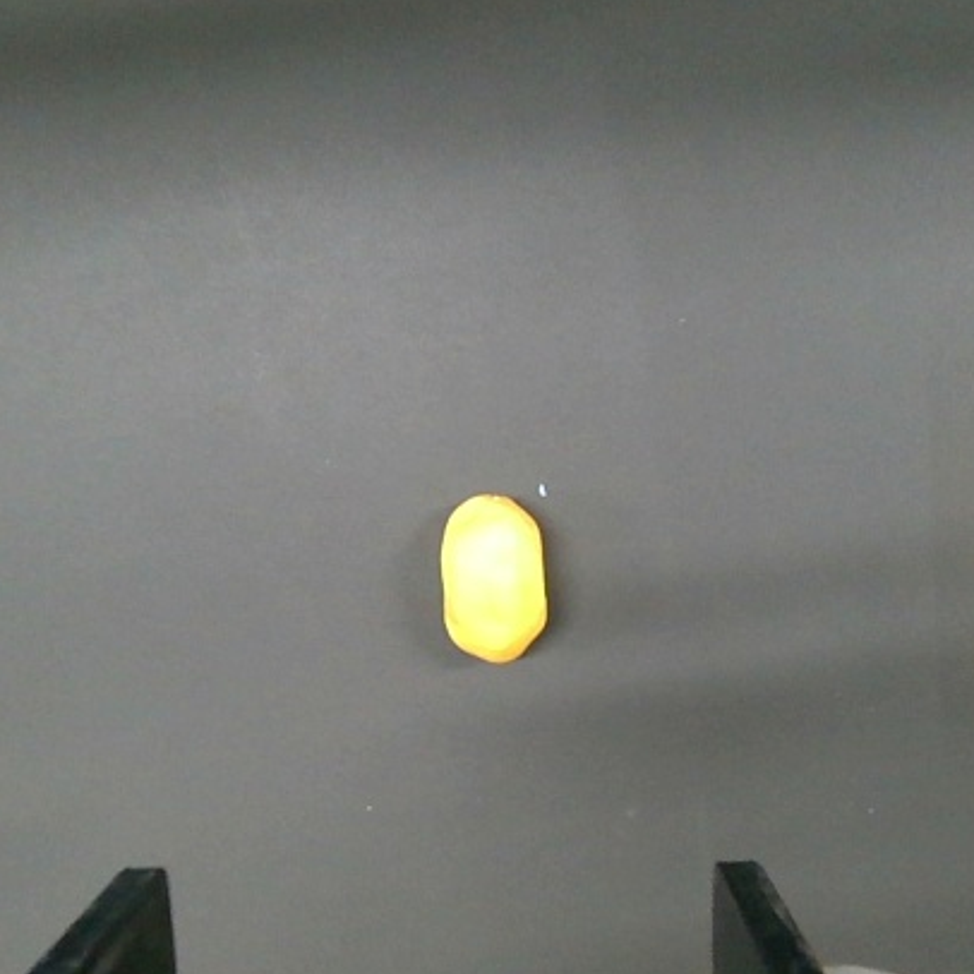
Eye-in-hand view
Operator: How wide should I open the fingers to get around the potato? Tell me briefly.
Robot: The span of the potato from edge to edge is 5.6 centimeters.
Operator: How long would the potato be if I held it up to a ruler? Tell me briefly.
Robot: The length of the potato is about 9.0 centimeters.
